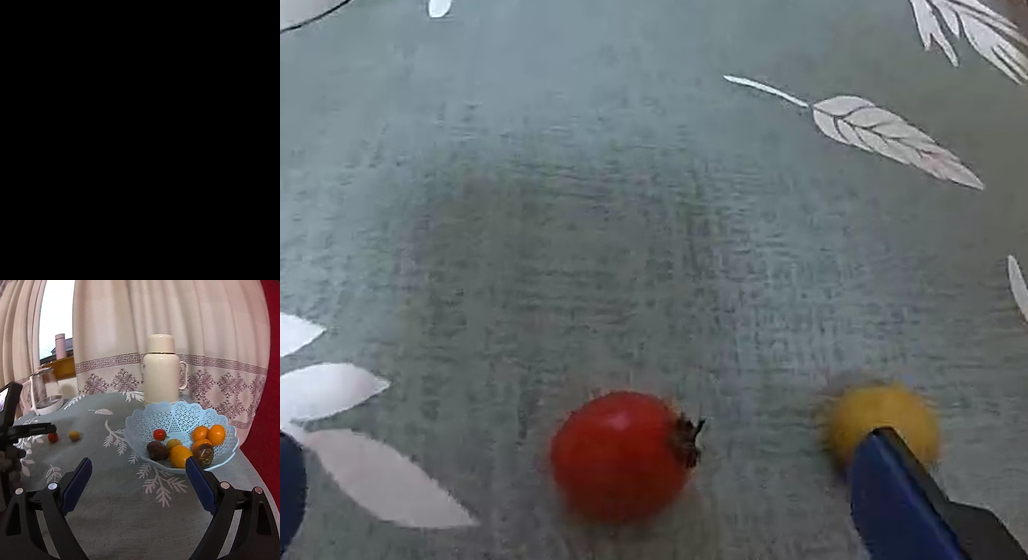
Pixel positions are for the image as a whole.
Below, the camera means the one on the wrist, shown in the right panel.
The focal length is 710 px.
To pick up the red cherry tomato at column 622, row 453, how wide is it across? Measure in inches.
Probably around 1.2 inches.
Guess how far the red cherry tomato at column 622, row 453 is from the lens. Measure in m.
The depth is 0.137 meters.
